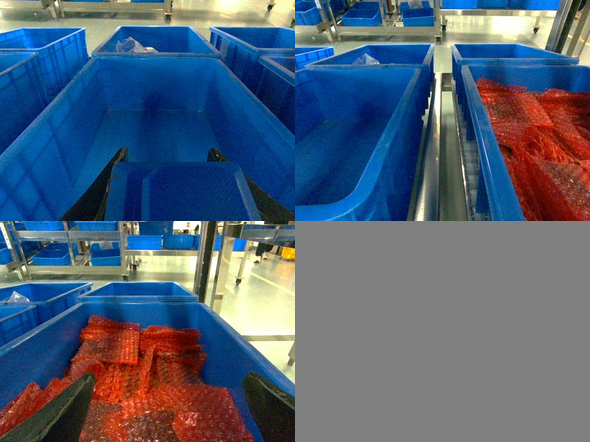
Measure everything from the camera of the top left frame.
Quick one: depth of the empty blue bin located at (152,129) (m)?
0.468 meters
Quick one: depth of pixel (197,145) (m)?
0.421 meters
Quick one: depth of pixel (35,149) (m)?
0.218 meters
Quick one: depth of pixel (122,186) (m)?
0.069 meters
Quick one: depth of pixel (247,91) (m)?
0.310 meters
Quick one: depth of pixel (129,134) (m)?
0.452 meters
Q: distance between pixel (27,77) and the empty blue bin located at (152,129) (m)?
0.333 meters
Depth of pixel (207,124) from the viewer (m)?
0.476 meters
